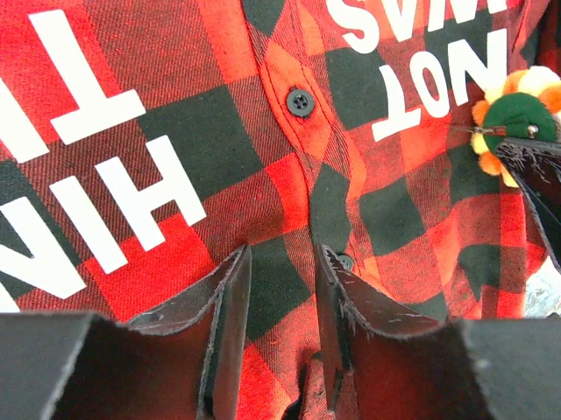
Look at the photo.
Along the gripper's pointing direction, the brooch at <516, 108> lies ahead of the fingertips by 78 mm.
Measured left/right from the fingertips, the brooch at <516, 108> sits 126 mm right.
